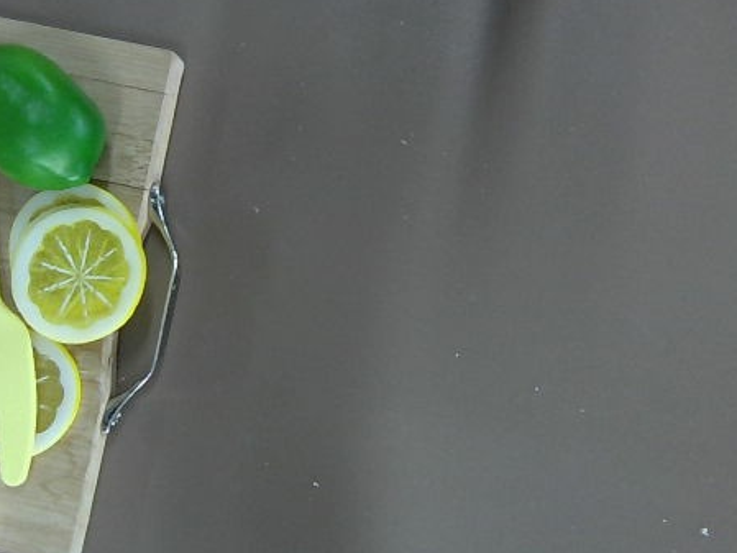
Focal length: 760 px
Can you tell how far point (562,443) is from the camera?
35.0 cm
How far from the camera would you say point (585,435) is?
35.0 cm
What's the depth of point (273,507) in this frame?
35.5 cm
